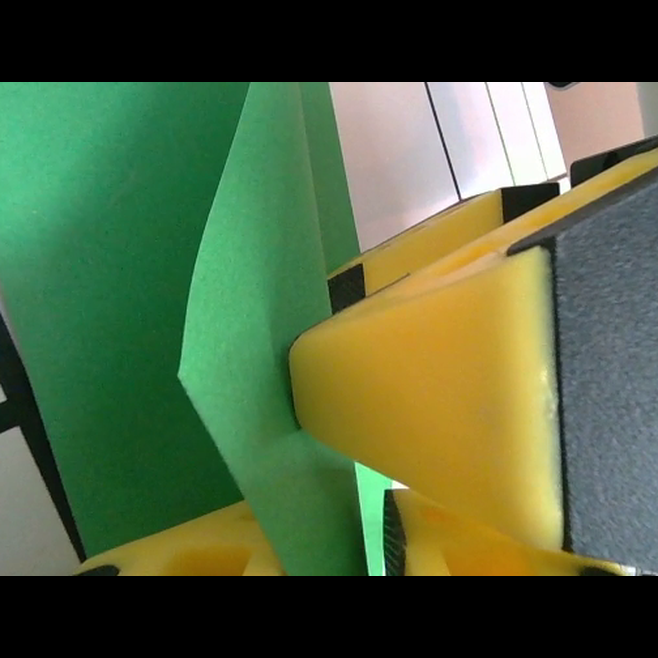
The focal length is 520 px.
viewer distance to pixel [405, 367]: 6 centimetres
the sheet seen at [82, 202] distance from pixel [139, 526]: 6 centimetres
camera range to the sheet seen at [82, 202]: 9 centimetres
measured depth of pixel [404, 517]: 8 centimetres
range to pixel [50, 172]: 8 centimetres
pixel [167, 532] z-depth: 7 centimetres
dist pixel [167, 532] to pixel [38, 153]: 6 centimetres
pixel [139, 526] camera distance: 9 centimetres
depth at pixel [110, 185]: 9 centimetres
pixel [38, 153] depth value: 8 centimetres
